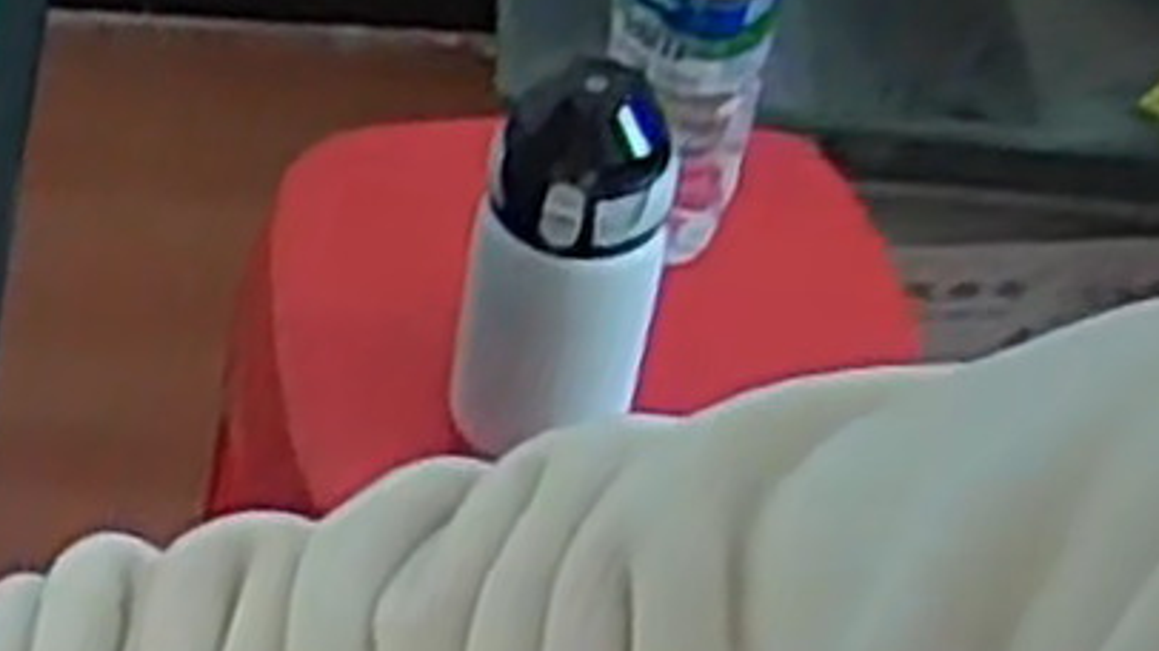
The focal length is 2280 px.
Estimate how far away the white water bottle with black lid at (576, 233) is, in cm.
88.9
